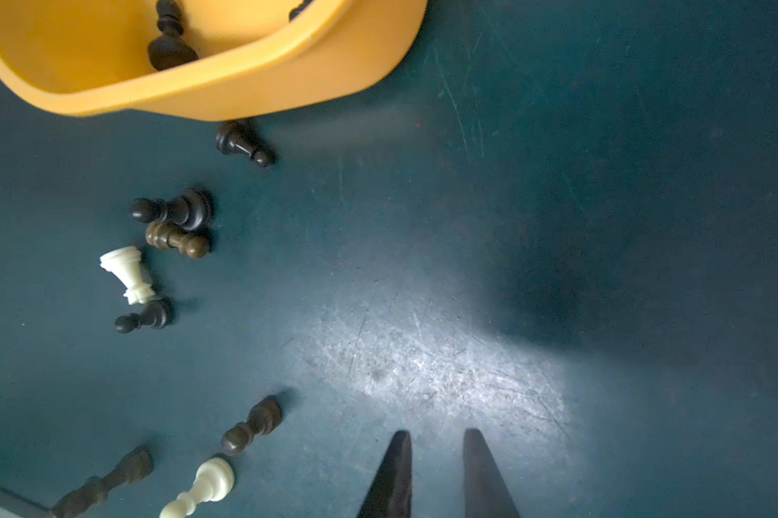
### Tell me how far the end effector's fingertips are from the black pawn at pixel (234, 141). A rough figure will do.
16 centimeters

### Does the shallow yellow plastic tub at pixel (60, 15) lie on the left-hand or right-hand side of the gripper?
left

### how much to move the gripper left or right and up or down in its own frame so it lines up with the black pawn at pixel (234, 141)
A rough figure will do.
left: 9 centimeters, up: 6 centimeters

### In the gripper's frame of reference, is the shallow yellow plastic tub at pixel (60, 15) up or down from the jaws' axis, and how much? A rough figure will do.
up: 11 centimeters

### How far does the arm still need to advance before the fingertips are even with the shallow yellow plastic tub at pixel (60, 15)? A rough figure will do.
10 centimeters

